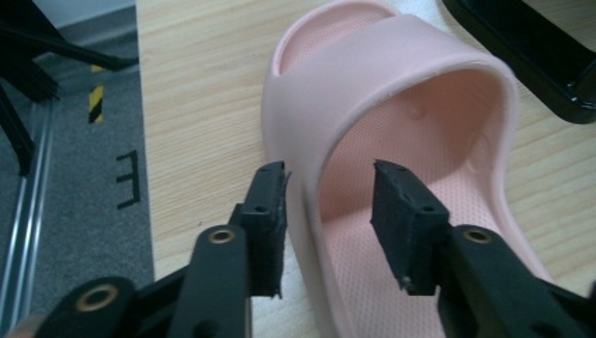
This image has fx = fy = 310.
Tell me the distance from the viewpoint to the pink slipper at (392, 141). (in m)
I'd estimate 0.165 meters.
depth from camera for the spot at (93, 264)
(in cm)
Roughly 81.8 centimeters from the viewpoint.
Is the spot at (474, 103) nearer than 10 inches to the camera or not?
yes
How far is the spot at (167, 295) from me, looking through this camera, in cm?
6.5 centimeters from the camera.
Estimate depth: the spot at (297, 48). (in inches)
Close to 7.3 inches.
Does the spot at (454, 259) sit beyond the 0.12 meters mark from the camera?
no
